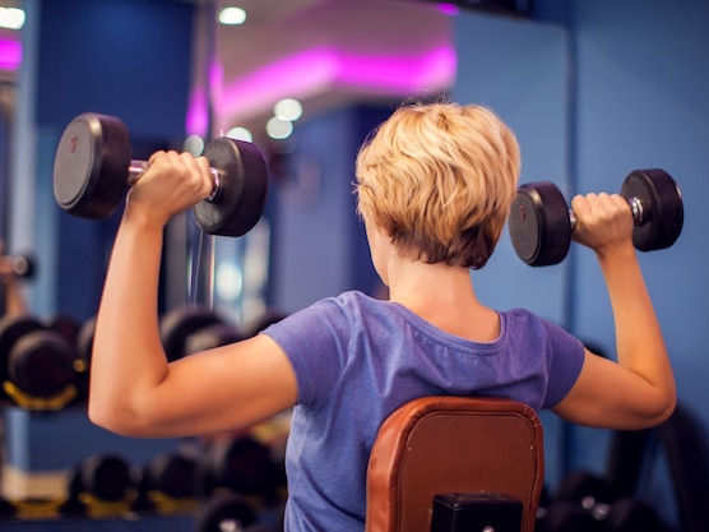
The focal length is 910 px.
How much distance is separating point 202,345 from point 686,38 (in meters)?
1.62

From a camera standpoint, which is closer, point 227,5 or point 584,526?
point 584,526

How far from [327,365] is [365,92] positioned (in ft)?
18.2

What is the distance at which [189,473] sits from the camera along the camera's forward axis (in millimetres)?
3014

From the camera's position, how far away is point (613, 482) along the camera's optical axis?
2577mm

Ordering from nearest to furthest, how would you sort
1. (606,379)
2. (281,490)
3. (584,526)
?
1. (606,379)
2. (584,526)
3. (281,490)

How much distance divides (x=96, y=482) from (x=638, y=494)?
5.49 ft

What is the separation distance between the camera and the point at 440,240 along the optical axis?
3.28ft

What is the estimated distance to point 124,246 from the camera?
872 mm

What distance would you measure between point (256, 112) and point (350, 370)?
4613mm

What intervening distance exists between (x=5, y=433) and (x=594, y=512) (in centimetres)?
246

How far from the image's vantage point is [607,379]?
115cm

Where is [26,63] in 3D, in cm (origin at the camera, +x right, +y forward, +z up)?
(-119, 332, 74)

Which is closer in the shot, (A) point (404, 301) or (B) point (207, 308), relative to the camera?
(A) point (404, 301)

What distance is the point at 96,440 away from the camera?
3.82m

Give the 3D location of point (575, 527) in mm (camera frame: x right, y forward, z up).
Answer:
(556, 2295, -657)

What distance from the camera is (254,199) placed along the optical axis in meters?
1.04

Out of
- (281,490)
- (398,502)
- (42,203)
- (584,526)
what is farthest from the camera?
(42,203)

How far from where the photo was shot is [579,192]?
2.99 meters

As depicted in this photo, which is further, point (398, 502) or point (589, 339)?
point (589, 339)

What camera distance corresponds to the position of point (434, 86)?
16.3ft

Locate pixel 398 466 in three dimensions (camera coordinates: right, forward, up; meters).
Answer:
(0.04, 0.93, -0.20)

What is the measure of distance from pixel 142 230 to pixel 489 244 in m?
0.39
